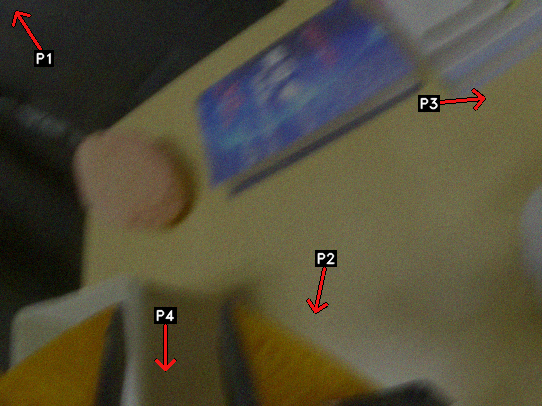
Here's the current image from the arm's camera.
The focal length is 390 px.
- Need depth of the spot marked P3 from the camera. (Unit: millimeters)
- approximately 332 mm
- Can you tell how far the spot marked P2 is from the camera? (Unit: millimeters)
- approximately 359 mm
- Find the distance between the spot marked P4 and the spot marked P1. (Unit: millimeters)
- approximately 704 mm
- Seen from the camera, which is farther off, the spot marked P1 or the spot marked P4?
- the spot marked P1
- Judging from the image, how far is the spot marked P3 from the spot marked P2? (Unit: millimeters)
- approximately 282 mm
